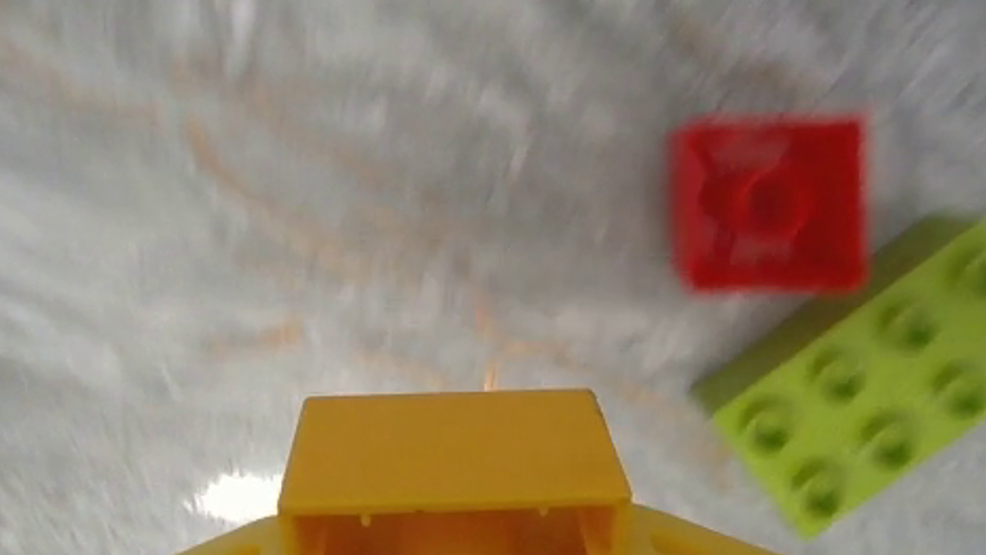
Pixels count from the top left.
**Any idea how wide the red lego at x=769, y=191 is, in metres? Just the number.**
0.033

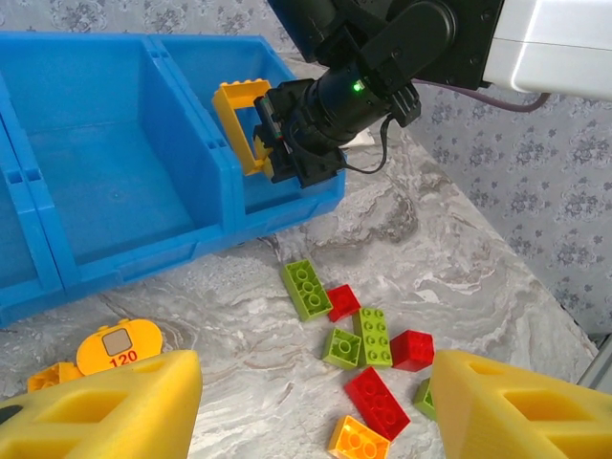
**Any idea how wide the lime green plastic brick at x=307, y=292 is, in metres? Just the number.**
0.036

